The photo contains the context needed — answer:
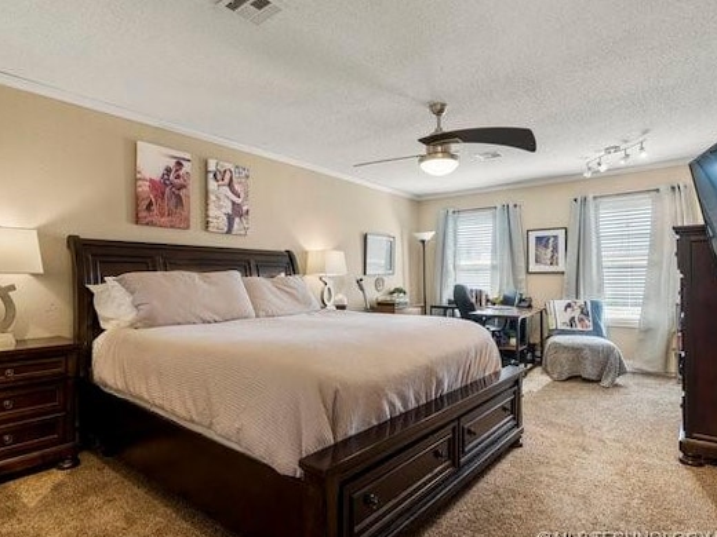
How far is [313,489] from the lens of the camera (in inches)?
62.0

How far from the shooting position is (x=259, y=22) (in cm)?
225

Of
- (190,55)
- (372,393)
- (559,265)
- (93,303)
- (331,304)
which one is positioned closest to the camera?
(372,393)

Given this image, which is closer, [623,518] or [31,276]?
[623,518]

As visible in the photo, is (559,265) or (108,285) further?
(559,265)

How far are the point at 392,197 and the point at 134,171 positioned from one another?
4.00 metres

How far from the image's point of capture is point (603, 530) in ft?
6.92

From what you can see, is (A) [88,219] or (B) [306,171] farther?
(B) [306,171]

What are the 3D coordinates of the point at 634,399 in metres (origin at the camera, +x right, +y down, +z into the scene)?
(2.62, 1.25, 4.22)

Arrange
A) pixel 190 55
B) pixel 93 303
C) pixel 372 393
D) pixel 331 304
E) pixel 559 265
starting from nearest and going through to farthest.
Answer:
pixel 372 393 < pixel 190 55 < pixel 93 303 < pixel 331 304 < pixel 559 265

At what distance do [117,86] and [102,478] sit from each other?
2601 mm

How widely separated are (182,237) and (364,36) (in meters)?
2.43

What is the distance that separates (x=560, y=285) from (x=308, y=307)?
3766 millimetres

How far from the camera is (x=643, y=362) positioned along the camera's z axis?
5304mm

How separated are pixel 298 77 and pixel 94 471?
2.84 m

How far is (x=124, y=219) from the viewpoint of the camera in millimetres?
3492

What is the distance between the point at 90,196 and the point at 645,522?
13.4ft

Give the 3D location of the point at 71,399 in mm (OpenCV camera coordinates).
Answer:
(-1853, 846, 2756)

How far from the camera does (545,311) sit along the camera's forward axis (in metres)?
5.96

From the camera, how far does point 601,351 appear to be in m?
4.78

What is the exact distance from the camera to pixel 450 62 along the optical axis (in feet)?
8.85

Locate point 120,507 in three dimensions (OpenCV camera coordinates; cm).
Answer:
(-125, 125, 226)

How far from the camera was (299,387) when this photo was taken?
1.72m
